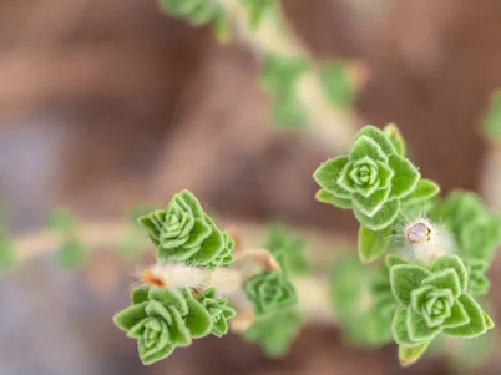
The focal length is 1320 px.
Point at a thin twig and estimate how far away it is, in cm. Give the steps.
Location: (248, 232)
Opposite edges: (14, 239), (350, 249)
Size in the image = sqrt((350 - 14)^2 + (249 - 239)^2) = 336 px
True size ≈ 3.2 cm
Depth = focal length * true size / size in the image = 1320 * 3.2 / 336 = 12.6 cm
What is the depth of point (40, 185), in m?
0.191
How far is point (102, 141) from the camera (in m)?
0.190
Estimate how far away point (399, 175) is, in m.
0.089
